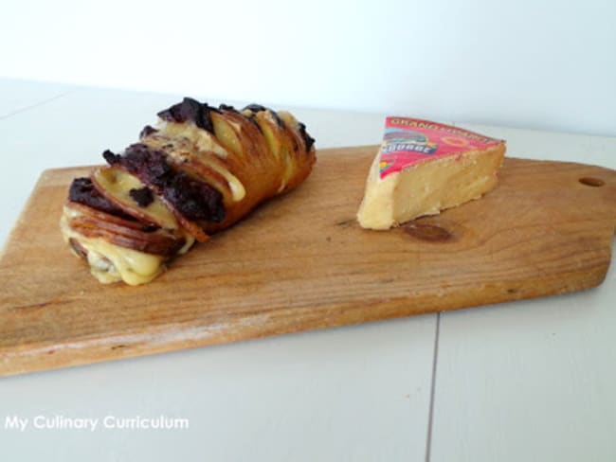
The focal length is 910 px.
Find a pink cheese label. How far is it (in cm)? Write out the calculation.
Position in the image: (424, 143)
Opposite edges: (381, 147), (499, 140)
Span in the image = sqrt((499 - 381)^2 + (147 - 140)^2) = 118 px
Physical span: about 7.4 cm
Depth = focal length * physical span / span in the image = 910 * 7.4 / 118 = 57.1 cm
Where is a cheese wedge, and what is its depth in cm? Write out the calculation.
Position in the image: (425, 170)
Opposite edges: (359, 206), (503, 142)
Span in the image = sqrt((503 - 359)^2 + (206 - 142)^2) = 158 px
Physical span: about 9.5 cm
Depth = focal length * physical span / span in the image = 910 * 9.5 / 158 = 54.7 cm
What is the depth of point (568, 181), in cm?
58.5
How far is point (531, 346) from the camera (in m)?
0.459
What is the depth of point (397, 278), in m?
0.481
